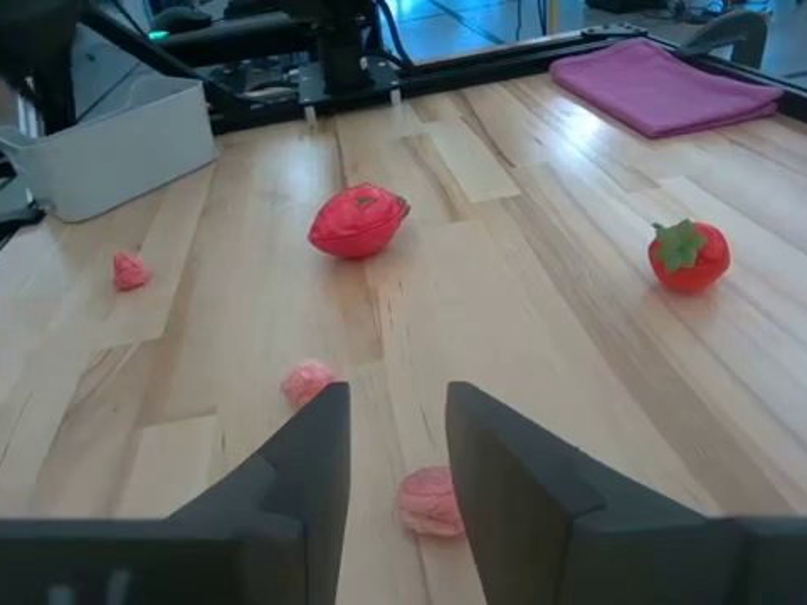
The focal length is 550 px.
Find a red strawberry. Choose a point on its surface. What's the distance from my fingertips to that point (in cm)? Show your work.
Where the fingertips would meet: pixel (407, 397), depth ≈ 10.9 cm
Red strawberry: pixel (688, 246), depth ≈ 28.8 cm
Forward = object depth - fingertip depth = 28.8 - 10.9 = 17.9 cm
Right of the fingertips ≈ 16.7 cm
Down from the fingertips ≈ -5.0 cm
Distance = √(forward² + right² + down²) = √(17.9² + 16.7² + (-5.0)²) = 25.0 cm
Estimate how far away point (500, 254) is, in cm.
37.2
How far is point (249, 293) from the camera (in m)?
0.384
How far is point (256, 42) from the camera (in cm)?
103.3
